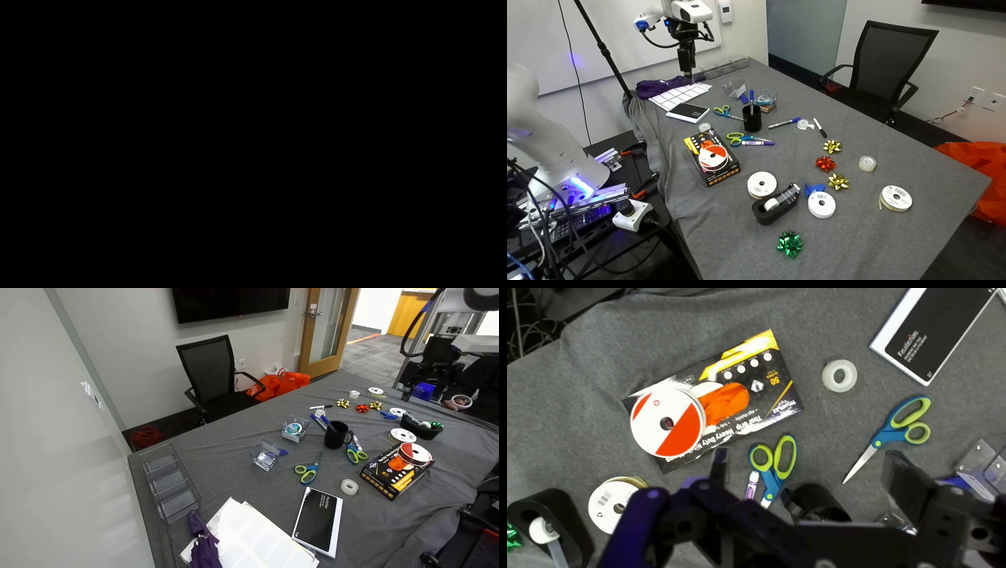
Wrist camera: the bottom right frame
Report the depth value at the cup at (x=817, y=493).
approximately 484 mm
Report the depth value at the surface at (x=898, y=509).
approximately 544 mm
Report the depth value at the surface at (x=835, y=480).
approximately 528 mm
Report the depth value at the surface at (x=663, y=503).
approximately 105 mm
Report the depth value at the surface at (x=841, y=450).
approximately 519 mm
